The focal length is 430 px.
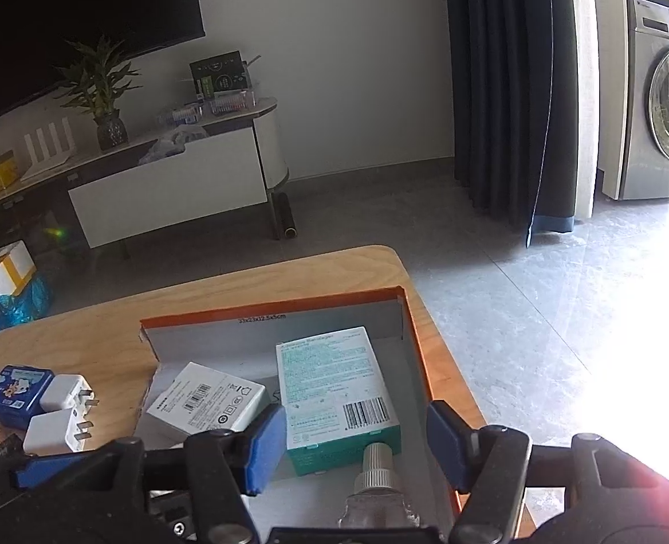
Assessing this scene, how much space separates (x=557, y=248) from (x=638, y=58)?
30.87 inches

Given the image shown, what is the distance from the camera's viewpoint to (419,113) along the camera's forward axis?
154.4cm

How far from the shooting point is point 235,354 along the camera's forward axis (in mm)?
338

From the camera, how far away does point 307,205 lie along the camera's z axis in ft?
5.10

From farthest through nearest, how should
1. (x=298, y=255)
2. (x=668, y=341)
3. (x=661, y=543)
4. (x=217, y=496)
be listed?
(x=298, y=255) > (x=668, y=341) > (x=217, y=496) > (x=661, y=543)

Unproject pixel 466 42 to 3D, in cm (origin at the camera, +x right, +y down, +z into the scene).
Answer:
(42.1, -76.7, 121.3)

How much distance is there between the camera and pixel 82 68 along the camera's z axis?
1.07 metres

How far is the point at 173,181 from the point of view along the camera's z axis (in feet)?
3.73

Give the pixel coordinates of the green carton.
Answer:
(335, 395)

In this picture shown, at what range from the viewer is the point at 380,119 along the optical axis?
154.0 centimetres

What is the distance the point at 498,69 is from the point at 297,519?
1.23 meters

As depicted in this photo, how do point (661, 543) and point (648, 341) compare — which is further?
point (648, 341)

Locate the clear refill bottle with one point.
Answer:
[378, 498]

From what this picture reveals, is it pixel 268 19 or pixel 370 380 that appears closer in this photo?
pixel 370 380

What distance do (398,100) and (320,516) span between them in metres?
1.54

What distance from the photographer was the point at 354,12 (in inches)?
51.92

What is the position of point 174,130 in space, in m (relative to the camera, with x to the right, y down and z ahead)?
(-0.460, -0.412, 1.127)

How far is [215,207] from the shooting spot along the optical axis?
120.2cm

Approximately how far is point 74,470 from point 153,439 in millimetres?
237
